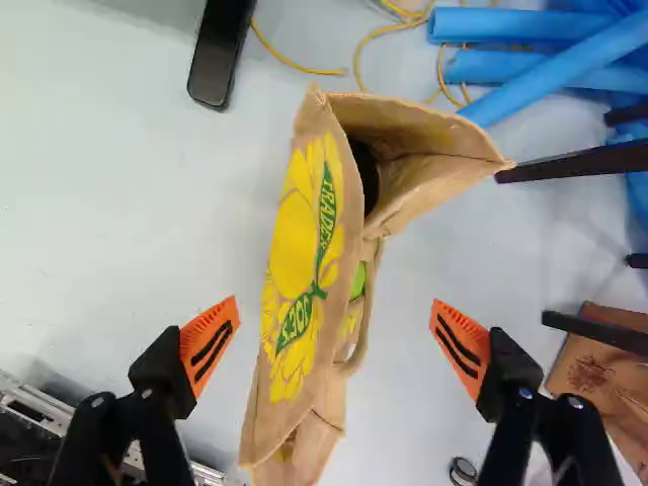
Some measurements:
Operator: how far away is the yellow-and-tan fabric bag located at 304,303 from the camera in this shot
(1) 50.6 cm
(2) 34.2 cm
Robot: (2)
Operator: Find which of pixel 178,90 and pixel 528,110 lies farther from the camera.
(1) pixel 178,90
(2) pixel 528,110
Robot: (2)
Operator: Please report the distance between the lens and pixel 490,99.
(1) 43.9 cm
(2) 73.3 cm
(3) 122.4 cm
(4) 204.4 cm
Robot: (1)
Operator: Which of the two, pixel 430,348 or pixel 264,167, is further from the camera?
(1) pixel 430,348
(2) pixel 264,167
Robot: (1)
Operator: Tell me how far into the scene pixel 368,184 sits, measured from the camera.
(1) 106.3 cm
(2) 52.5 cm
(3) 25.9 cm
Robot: (2)
